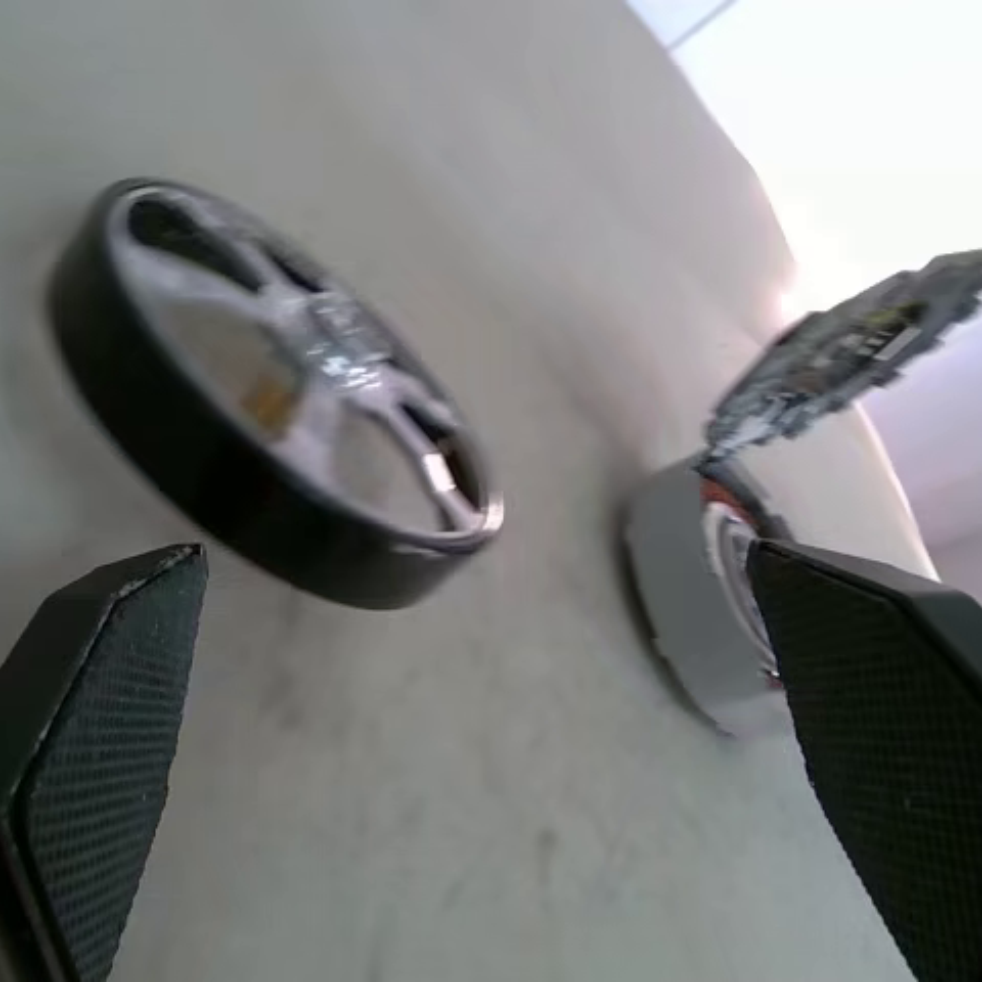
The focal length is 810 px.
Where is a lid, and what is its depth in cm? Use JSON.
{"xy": [850, 348], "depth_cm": 25.8}
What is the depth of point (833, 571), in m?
0.084
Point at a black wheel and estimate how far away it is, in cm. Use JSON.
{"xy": [205, 410], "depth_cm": 11.1}
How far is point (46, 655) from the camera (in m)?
0.067
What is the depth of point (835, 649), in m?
0.081
